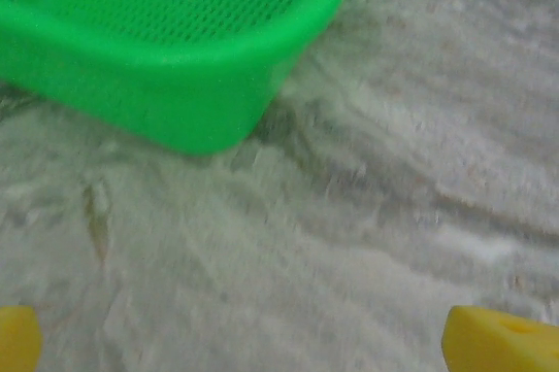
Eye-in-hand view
**Is the green plastic basket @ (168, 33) less than 4 in away from the gripper tips or not? (yes/no)**
no

